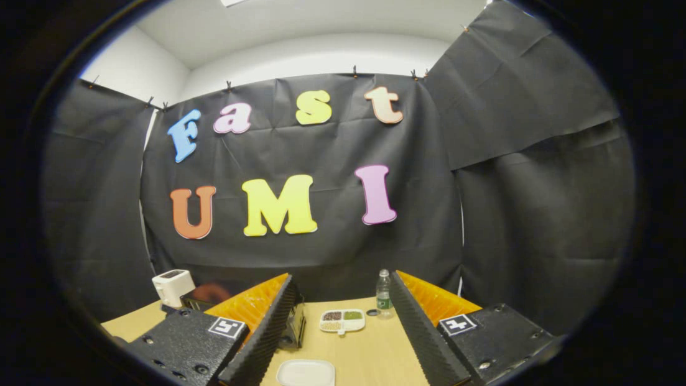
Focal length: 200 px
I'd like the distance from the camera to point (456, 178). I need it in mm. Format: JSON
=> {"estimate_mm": 946}
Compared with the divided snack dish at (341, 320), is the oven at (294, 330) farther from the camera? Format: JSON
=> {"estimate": false}
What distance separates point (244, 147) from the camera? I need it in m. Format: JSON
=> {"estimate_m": 0.945}
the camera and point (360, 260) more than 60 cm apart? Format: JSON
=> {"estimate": true}
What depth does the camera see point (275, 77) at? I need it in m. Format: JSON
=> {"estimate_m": 1.094}
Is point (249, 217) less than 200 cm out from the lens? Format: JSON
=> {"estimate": true}
